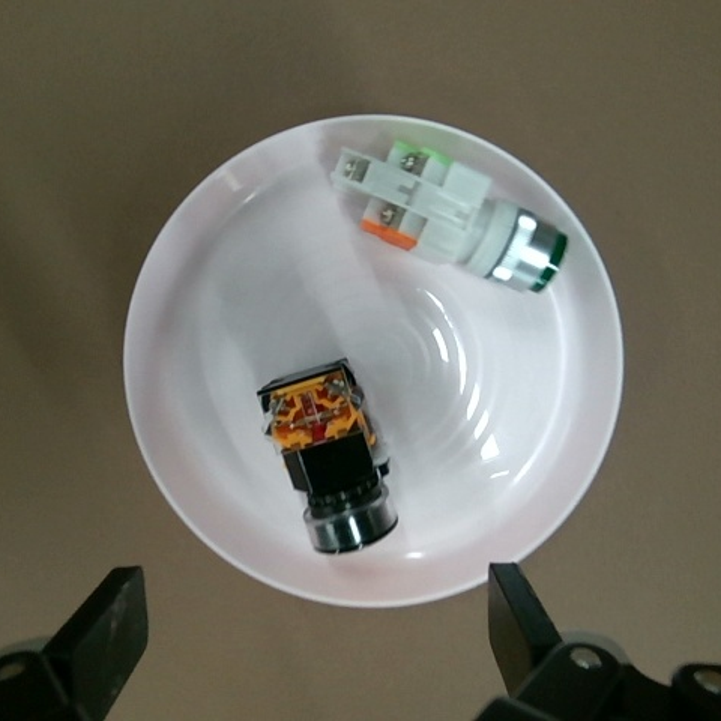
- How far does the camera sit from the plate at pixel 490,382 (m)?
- 0.230 metres.
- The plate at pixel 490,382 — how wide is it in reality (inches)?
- 7.2 inches.
